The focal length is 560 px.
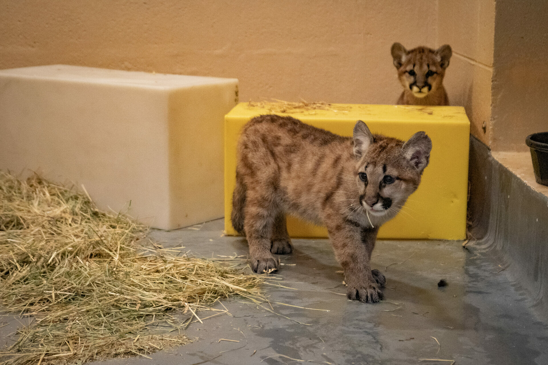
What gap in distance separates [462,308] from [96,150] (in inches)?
142

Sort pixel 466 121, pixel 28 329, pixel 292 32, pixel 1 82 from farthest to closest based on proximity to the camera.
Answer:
pixel 292 32, pixel 1 82, pixel 466 121, pixel 28 329

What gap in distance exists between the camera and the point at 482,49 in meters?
5.06

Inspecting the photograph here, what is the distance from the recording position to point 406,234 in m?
5.02

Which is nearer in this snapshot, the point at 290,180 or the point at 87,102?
the point at 290,180

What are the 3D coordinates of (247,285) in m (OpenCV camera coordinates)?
(-0.19, 0.73, 3.96)

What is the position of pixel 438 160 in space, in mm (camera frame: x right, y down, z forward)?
(1424, -194, 4863)

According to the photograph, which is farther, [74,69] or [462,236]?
[74,69]

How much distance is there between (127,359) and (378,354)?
4.44 ft

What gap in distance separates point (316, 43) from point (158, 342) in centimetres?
470

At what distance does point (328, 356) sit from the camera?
304cm

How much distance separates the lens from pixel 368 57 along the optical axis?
22.7 feet

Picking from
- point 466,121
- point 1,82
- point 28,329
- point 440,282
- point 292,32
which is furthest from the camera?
point 292,32

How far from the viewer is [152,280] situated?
3.94 m

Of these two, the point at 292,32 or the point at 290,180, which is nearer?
the point at 290,180

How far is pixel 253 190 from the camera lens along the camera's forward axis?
4473 millimetres

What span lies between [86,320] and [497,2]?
13.0 feet

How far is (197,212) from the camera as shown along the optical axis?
5.42 metres

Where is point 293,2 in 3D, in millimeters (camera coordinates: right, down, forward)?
(233, -2178, 6777)

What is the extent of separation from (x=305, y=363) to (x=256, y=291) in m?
1.00

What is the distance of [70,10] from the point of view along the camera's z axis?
6879mm

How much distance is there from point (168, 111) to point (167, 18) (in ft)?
7.62

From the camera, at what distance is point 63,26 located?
6926 millimetres
